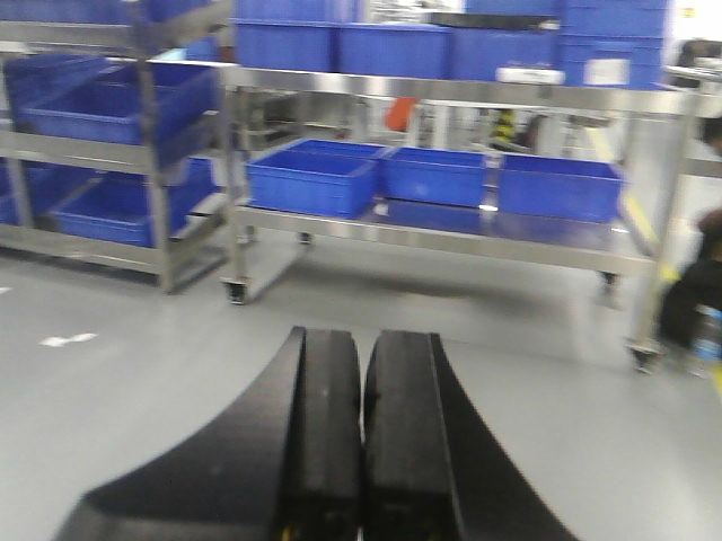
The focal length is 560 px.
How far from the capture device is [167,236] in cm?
222.9

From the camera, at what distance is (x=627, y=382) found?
5.917 feet

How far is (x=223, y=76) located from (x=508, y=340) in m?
1.353

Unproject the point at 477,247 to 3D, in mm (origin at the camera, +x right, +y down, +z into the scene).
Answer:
(409, 3, 1800)

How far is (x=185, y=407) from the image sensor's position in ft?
5.314

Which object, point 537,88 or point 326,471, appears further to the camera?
point 537,88

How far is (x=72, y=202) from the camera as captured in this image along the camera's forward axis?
2452 millimetres

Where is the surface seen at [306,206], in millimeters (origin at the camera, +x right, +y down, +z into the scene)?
(-159, -143, 2009)

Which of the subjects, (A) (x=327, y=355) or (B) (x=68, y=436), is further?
(B) (x=68, y=436)

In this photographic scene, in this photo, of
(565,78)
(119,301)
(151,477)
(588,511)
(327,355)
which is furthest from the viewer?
(119,301)

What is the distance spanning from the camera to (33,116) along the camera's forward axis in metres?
2.228

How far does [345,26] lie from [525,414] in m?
1.292

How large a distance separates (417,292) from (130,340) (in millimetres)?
1119

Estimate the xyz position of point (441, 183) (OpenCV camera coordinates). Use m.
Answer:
(0.339, -0.235, 2.078)

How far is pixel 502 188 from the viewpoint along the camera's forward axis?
201.8 centimetres

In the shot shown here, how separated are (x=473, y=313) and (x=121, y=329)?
4.274 feet

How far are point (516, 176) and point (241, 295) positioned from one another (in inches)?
44.07

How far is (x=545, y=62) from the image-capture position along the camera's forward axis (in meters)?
1.664

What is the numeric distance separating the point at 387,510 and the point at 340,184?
184.9 cm

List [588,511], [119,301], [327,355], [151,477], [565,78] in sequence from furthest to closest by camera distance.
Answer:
[119,301] > [565,78] > [588,511] > [327,355] > [151,477]

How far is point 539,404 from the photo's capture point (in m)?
1.646

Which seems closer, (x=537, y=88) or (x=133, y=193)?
(x=537, y=88)

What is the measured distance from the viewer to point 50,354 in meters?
1.815
